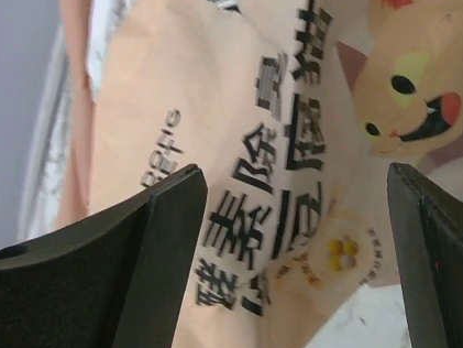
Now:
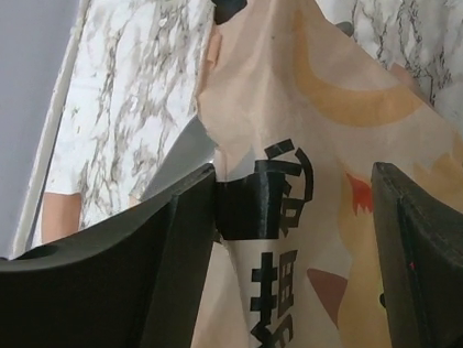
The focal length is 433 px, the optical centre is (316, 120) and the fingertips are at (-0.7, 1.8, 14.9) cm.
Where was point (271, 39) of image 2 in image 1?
out of view
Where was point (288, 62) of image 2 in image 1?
out of view
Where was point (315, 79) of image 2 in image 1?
out of view
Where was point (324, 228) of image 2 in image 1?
[356, 9]
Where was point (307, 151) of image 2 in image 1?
out of view
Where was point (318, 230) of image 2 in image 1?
[351, 8]
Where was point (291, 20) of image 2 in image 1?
out of view
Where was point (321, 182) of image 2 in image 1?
out of view
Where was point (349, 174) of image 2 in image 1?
out of view
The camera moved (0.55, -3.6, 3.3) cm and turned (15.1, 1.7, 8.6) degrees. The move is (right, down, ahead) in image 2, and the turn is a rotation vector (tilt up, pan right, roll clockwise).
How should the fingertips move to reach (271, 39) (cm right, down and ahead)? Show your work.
In image 1: out of view, so can't triangulate
Estimated depth ≈ 13.7 cm
Right of the camera = (x − centre x) × depth ÷ focal length = (271 − 316) × 13.7 ÷ 433 = -1.4 cm
Down from the camera = (y − centre y) × depth ÷ focal length = (39 − 120) × 13.7 ÷ 433 = -2.6 cm
From the fingertips = (right, down, depth) − fingertips = (-1.4, -2.6, 13.7) − (-0.7, 1.8, 14.9) = (-0.7, -4.4, -1.2) cm
If I closed now, would that point be between the fingertips? no
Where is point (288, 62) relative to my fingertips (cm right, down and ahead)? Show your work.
In image 1: out of view, so can't triangulate
Estimated depth ≈ 14.1 cm
Right of the camera = (x − centre x) × depth ÷ focal length = (288 − 316) × 14.1 ÷ 433 = -0.9 cm
Down from the camera = (y − centre y) × depth ÷ focal length = (62 − 120) × 14.1 ÷ 433 = -1.9 cm
From the fingertips = (right, down, depth) − fingertips = (-0.9, -1.9, 14.1) − (-0.7, 1.8, 14.9) = (-0.2, -3.7, -0.8) cm
If I closed now, would that point be between the fingertips? no
